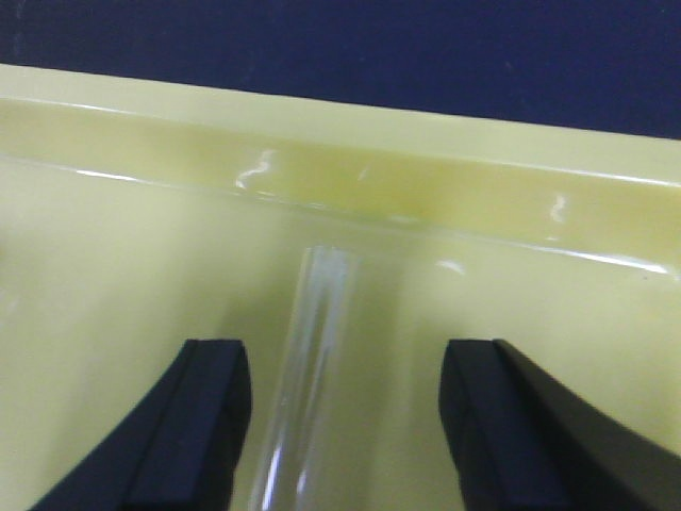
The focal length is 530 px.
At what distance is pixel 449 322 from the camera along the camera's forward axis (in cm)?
15.8

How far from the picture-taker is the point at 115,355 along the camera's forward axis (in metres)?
0.172

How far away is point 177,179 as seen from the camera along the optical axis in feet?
0.602

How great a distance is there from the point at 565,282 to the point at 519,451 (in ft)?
0.289

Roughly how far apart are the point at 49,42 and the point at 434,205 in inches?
7.40

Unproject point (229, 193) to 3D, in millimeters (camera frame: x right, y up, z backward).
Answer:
(-39, 16, -182)

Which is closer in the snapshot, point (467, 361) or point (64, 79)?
point (467, 361)

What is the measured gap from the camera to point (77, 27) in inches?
9.11

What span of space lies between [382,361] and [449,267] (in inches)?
1.41

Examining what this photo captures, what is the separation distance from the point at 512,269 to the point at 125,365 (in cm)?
12.6

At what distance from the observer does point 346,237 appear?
172 mm

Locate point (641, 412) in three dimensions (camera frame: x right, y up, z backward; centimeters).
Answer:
(8.2, -4.8, -14.5)

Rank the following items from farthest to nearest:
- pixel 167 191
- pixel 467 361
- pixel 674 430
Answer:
1. pixel 167 191
2. pixel 674 430
3. pixel 467 361

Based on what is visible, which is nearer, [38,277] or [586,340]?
[586,340]

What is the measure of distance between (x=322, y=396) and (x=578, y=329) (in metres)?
0.077

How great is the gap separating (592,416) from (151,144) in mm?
144

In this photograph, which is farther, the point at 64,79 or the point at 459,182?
the point at 64,79

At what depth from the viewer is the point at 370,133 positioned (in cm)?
14.0

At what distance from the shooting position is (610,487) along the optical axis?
0.065m

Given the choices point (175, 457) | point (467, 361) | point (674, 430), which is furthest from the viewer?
point (674, 430)

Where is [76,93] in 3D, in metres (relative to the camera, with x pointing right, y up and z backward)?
(-0.082, 0.045, -0.164)

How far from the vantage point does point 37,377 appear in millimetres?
173

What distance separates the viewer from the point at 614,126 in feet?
0.567
